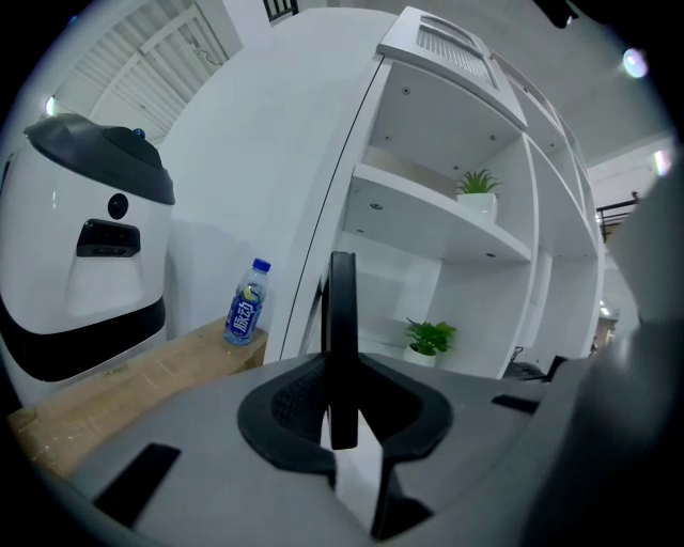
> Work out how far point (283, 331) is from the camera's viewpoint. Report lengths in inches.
5.3 inches.
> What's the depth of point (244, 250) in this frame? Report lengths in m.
0.468 metres.
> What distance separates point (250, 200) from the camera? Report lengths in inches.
18.3 inches.
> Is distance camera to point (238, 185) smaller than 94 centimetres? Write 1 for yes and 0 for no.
1
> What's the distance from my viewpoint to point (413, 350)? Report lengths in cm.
26.0 centimetres.
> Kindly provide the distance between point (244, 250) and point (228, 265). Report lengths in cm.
8.0 centimetres.
